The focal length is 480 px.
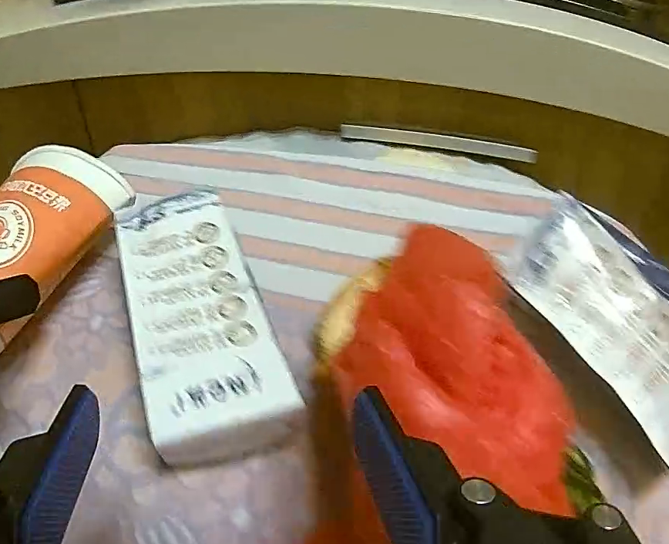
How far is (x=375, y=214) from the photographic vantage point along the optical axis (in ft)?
0.902

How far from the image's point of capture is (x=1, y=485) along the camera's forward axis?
2.51 inches

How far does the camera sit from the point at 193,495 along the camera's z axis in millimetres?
163

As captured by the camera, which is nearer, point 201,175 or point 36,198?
point 36,198

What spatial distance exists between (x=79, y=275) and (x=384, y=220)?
0.177 meters

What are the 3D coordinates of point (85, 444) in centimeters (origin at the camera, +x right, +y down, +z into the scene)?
(-5.6, 4.1, 9.4)

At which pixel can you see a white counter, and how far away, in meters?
(308, 19), 0.269 meters

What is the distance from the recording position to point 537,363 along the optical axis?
0.136m

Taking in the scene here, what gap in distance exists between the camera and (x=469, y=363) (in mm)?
122

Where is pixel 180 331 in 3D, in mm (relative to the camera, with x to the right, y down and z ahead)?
(-58, 23, 172)

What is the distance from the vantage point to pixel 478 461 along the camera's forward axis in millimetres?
109

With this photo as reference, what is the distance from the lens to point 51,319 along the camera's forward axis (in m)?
0.214

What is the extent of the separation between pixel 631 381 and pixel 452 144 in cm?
20.7

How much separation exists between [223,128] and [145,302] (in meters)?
0.209

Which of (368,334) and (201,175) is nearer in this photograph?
(368,334)

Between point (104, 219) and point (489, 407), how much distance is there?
19.9 cm

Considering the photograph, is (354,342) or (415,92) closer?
(354,342)

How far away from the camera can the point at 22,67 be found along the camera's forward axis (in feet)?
0.998
